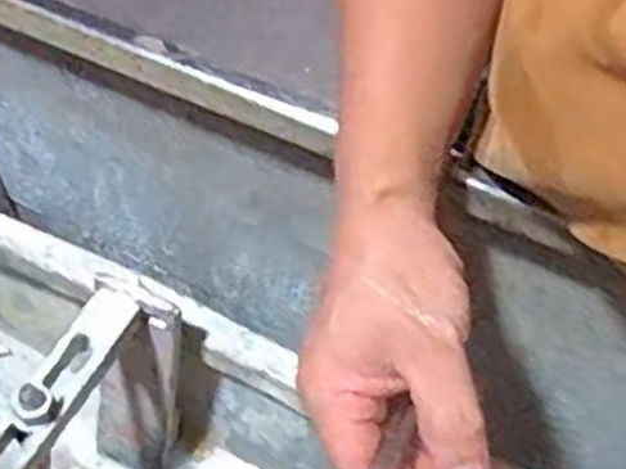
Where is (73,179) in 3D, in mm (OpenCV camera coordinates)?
(-173, -40, 647)

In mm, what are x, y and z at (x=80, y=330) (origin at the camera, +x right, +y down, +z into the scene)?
(-119, 49, 452)

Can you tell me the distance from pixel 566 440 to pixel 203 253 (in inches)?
10.70

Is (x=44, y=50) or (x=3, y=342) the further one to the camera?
(x=3, y=342)

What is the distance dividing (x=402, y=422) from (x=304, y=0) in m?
1.602

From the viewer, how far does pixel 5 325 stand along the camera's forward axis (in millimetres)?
623

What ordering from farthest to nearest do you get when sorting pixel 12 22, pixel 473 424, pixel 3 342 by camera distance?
pixel 3 342 > pixel 12 22 > pixel 473 424

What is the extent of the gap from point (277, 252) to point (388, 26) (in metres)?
0.235

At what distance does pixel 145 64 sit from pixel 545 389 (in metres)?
0.308

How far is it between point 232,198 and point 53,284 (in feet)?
0.402

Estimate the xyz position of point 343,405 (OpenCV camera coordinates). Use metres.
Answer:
(0.012, 0.069, 0.369)

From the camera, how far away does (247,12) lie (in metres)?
1.893

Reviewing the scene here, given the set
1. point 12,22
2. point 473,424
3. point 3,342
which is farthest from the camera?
point 3,342

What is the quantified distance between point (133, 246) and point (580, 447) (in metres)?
0.343

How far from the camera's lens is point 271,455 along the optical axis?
56.9cm

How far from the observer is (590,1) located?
0.311 m

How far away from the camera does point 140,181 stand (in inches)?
23.93

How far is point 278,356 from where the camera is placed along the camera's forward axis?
0.496m

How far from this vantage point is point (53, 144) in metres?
0.621

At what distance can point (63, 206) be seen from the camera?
0.686 m

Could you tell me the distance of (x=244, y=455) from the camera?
584 millimetres

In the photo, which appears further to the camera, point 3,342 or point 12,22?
point 3,342
